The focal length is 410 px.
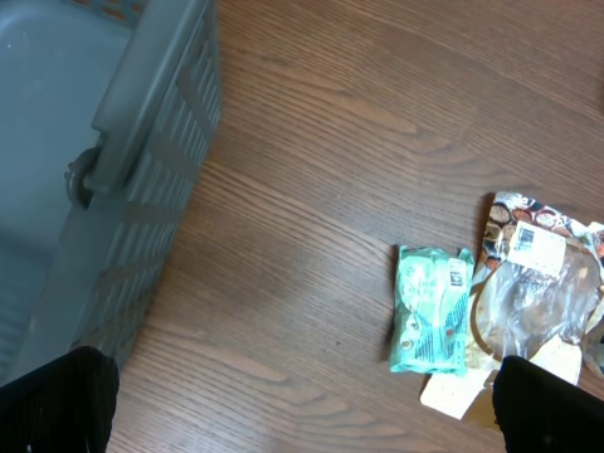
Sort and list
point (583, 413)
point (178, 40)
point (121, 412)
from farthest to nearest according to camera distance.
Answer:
point (121, 412) → point (178, 40) → point (583, 413)

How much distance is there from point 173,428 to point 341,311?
202mm

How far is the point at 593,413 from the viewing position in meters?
0.066

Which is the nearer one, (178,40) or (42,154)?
(178,40)

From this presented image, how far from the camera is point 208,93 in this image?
0.981 ft

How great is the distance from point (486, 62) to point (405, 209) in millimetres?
175

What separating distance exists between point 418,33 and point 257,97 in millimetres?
178

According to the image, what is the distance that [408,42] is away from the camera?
41.8 cm

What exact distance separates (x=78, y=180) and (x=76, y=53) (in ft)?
0.989

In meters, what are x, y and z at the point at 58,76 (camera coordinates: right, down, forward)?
(-0.230, -0.142, 0.382)

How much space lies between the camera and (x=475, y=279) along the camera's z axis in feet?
1.314

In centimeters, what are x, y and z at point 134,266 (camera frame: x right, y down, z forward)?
(-10.9, 2.6, 26.5)

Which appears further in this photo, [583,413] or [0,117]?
[0,117]

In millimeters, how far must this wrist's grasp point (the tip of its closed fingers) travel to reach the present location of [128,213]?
146

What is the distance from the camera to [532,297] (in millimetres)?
392

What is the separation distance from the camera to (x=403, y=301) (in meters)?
0.389

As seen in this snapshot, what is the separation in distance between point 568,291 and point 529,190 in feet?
0.347

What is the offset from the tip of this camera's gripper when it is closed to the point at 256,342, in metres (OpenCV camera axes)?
(-0.044, 0.081, 0.310)

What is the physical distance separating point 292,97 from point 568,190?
300 mm

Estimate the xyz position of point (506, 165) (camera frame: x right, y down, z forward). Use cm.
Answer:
(21.0, -6.3, 41.9)

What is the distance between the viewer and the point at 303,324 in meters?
0.407

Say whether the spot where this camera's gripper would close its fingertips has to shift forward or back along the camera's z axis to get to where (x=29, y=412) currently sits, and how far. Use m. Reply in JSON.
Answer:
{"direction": "back", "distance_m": 0.026}

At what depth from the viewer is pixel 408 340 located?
1.245ft

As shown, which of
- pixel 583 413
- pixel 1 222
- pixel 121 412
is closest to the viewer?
pixel 583 413

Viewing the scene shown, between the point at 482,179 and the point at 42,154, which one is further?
the point at 482,179

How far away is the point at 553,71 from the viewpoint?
42.4cm

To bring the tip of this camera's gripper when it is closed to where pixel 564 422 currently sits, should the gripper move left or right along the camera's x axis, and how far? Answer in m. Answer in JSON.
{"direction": "right", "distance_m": 0.048}
